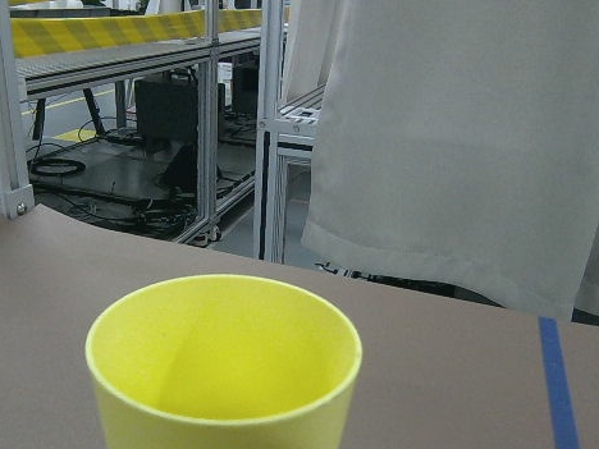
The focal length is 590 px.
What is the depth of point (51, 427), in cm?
26.1
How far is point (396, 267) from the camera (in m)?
0.978
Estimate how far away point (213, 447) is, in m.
0.138
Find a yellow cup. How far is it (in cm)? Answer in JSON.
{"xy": [224, 375], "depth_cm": 20.9}
